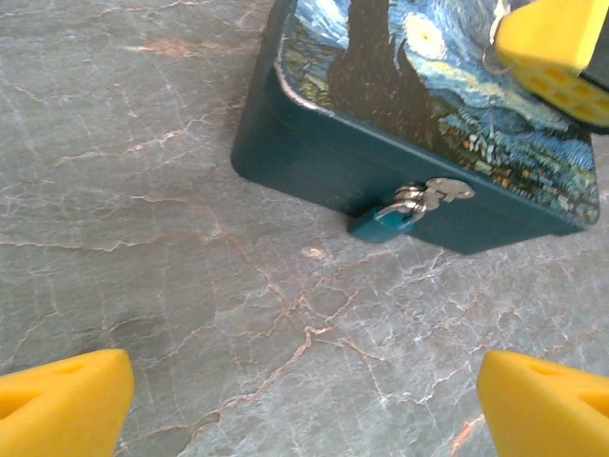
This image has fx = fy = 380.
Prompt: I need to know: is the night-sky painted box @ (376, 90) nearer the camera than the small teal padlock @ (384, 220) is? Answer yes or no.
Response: Yes

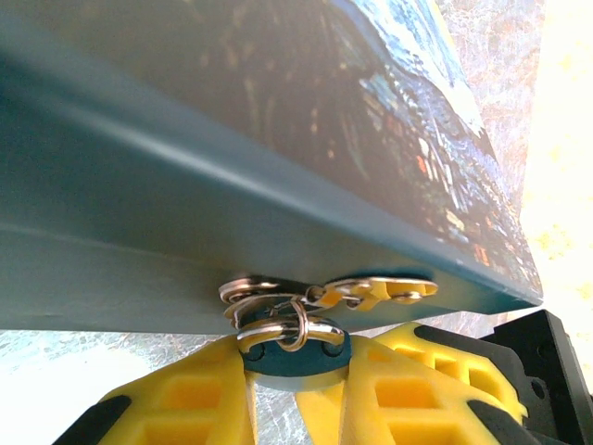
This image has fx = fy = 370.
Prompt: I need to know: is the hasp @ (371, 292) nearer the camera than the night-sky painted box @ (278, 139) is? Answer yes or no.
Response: No

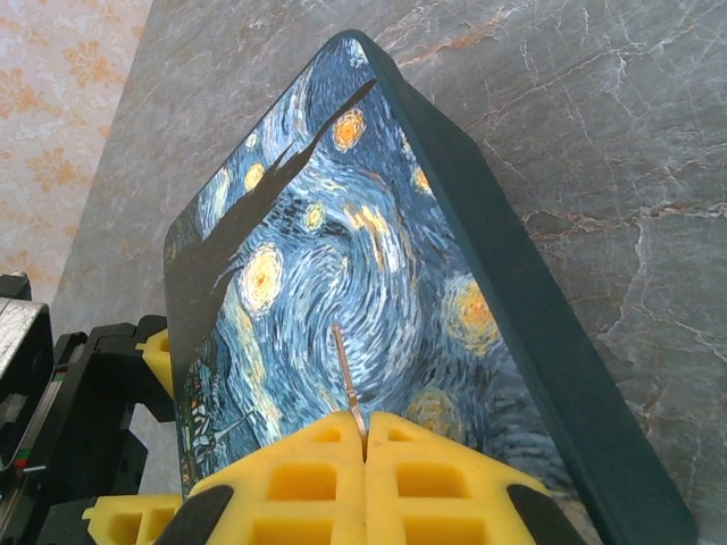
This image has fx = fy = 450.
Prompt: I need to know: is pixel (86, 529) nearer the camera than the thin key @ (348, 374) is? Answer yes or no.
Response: No

